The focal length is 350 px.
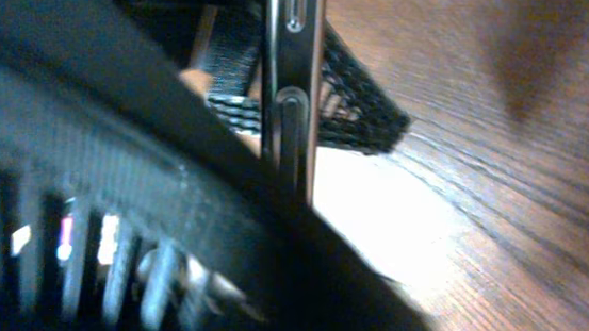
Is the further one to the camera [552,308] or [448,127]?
[448,127]

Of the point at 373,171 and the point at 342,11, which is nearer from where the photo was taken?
the point at 373,171

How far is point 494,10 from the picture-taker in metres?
0.117

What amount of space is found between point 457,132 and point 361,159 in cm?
5.4

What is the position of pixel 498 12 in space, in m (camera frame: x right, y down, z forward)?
(0.068, -0.051, 0.116)

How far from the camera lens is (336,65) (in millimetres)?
117

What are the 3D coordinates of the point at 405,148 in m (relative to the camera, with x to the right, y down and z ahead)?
(0.047, -0.007, 0.147)

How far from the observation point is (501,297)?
112 mm

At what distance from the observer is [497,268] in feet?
0.370

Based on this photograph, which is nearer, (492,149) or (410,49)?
(492,149)

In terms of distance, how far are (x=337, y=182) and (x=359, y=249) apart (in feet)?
0.125

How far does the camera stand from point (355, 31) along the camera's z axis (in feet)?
0.593

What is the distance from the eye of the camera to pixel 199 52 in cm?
12.9

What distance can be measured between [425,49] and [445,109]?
0.028 metres

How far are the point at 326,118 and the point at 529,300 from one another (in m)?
0.086

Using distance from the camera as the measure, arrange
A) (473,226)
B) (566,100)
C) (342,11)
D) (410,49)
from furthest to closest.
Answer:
(342,11), (410,49), (473,226), (566,100)

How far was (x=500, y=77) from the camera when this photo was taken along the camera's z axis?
11.5cm

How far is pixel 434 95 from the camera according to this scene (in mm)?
137

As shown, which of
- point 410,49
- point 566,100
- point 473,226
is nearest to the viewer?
point 566,100

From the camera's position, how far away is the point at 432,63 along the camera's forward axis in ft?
0.453

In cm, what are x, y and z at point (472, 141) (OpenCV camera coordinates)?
(6.3, -0.9, 12.3)

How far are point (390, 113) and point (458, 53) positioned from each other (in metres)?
0.037

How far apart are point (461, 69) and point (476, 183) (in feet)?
0.138
